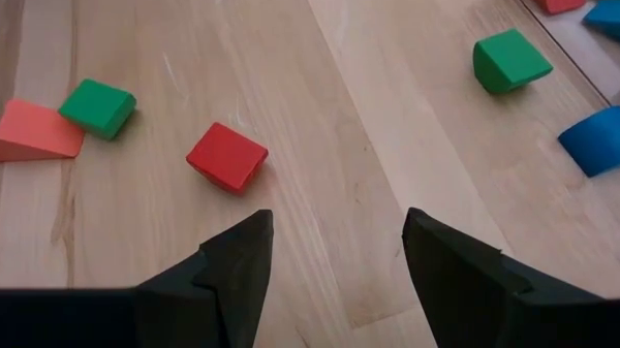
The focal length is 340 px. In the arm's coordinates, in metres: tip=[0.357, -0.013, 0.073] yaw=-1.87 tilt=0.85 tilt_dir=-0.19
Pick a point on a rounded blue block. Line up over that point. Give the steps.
Rounded blue block: at (599, 141)
Spot straight below the gripper: (349, 268)
Gap right in the picture: about 0.142 m
Gap up in the picture: about 0.063 m
Picture right, in the arm's axes = (cos(yaw), sin(yaw)) = (cos(-1.87), sin(-1.87)) = (-0.295, -0.956)
Picture up, in the arm's axes = (-sin(yaw), cos(yaw)) = (0.956, -0.295)
Move = gap right * picture right + gap up * picture up = 0.142 * (-0.295, -0.956) + 0.063 * (0.956, -0.295) = (0.018, -0.154) m
Target = tip + move = (0.357, -0.013) + (0.018, -0.154) = (0.375, -0.167) m
Length of the move = sqrt(0.018^2 + (-0.154)^2) = 0.155 m
Lined up to begin with (within 0.02 m)? 0.155 >= 0.02, so no
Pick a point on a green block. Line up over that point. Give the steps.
Green block: at (98, 105)
Spot straight below the gripper: (349, 268)
Gap right in the picture: about -0.153 m
Gap up in the picture: about 0.097 m
Picture right, in the arm's axes = (cos(yaw), sin(yaw)) = (cos(-1.87), sin(-1.87)) = (-0.295, -0.956)
Picture up, in the arm's axes = (-sin(yaw), cos(yaw)) = (0.956, -0.295)
Move = gap right * picture right + gap up * picture up = -0.153 * (-0.295, -0.956) + 0.097 * (0.956, -0.295) = (0.138, 0.118) m
Target = tip + move = (0.357, -0.013) + (0.138, 0.118) = (0.495, 0.105) m
Length of the move = sqrt(0.138^2 + 0.118^2) = 0.182 m
Lined up to begin with (within 0.02 m)? 0.182 >= 0.02, so no
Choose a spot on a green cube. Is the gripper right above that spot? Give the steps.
Green cube: at (512, 64)
Spot straight below the gripper: (349, 268)
Gap right in the picture: about 0.105 m
Gap up in the picture: about 0.116 m
Picture right, in the arm's axes = (cos(yaw), sin(yaw)) = (cos(-1.87), sin(-1.87)) = (-0.295, -0.956)
Picture up, in the arm's axes = (-sin(yaw), cos(yaw)) = (0.956, -0.295)
Move = gap right * picture right + gap up * picture up = 0.105 * (-0.295, -0.956) + 0.116 * (0.956, -0.295) = (0.080, -0.135) m
Target = tip + move = (0.357, -0.013) + (0.080, -0.135) = (0.437, -0.148) m
Length of the move = sqrt(0.080^2 + (-0.135)^2) = 0.157 m
Lined up (within 0.02 m)? 0.157 >= 0.02, so no
